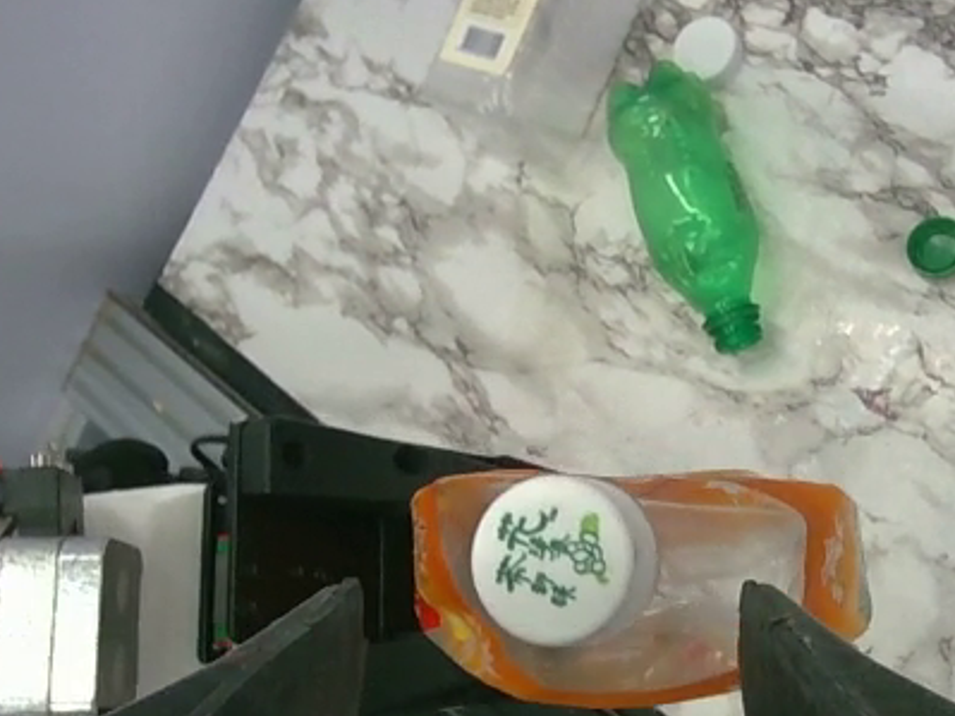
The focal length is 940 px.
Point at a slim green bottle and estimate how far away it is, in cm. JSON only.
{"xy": [690, 204], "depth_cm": 49.4}
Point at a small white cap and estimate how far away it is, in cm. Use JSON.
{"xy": [707, 49], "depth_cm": 54.3}
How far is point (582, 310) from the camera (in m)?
0.577
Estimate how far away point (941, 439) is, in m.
0.482
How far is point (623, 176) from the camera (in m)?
0.571
